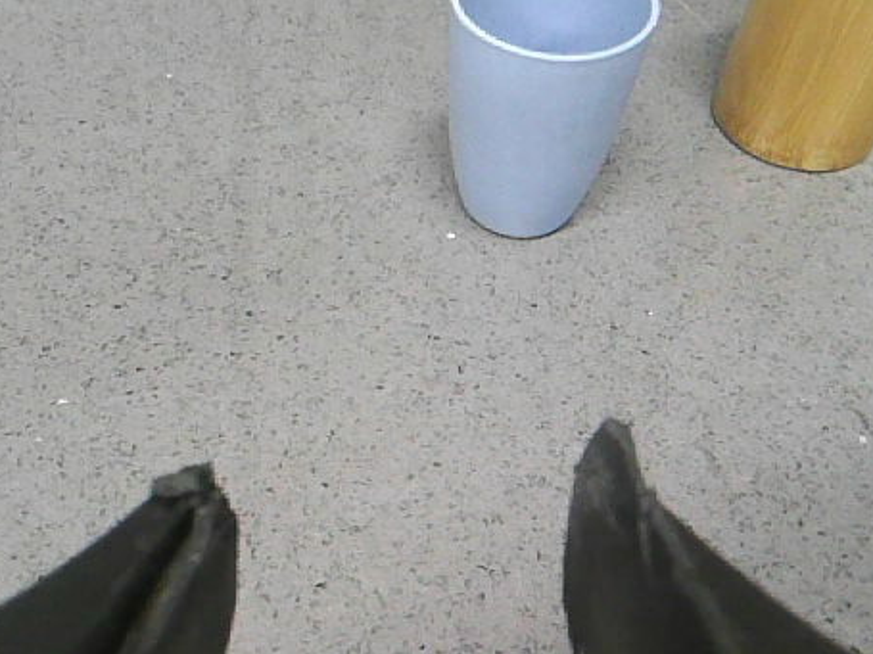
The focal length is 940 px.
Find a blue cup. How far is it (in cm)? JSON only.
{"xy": [553, 12], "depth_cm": 39.4}
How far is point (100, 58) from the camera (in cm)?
48.8
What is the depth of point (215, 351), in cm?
37.5
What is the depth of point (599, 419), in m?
0.36
